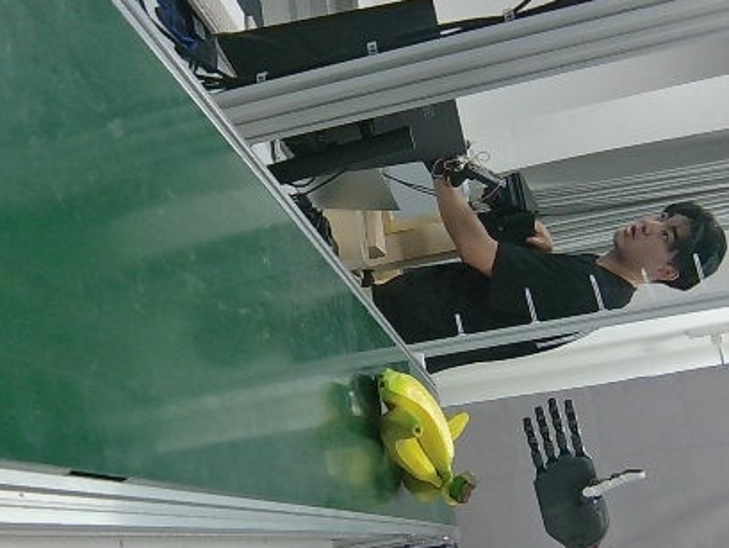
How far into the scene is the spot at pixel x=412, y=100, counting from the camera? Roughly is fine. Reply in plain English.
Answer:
Close to 79cm.
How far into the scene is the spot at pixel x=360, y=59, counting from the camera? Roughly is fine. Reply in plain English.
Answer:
Close to 77cm.
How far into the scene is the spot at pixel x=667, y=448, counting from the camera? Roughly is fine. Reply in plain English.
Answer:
Close to 173cm.
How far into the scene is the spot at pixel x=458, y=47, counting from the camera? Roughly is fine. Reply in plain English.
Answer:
Close to 76cm.
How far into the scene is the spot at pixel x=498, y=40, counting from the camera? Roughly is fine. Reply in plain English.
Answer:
Close to 76cm.
